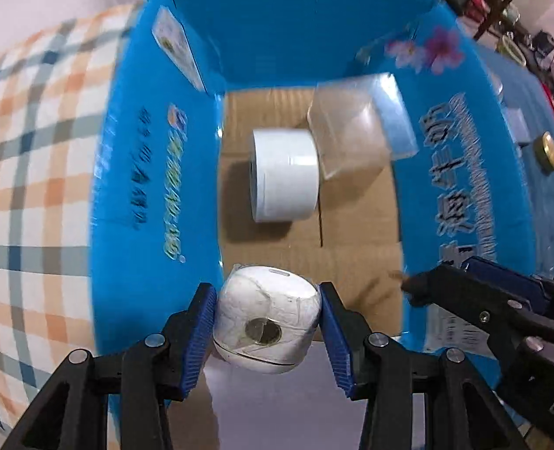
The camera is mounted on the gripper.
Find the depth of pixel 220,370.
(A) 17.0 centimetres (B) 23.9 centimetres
(A) 17.0 centimetres
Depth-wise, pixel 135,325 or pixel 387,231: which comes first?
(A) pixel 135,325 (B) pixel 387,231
(A) pixel 135,325
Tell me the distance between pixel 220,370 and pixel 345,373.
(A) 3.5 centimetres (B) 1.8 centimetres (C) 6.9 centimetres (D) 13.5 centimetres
(D) 13.5 centimetres
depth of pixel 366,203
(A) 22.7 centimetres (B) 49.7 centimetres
(A) 22.7 centimetres
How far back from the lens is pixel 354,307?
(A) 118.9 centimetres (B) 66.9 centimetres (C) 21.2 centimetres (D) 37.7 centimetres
(C) 21.2 centimetres
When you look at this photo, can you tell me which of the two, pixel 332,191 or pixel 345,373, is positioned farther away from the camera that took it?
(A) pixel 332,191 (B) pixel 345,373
(A) pixel 332,191
